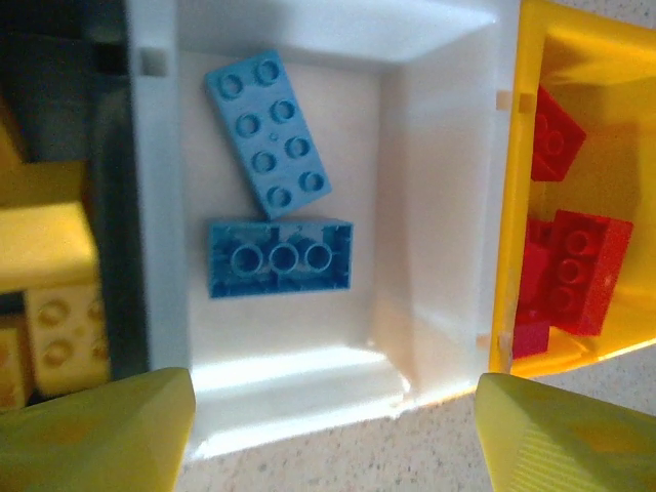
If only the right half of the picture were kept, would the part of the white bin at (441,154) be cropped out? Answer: no
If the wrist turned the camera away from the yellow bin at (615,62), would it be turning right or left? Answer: left
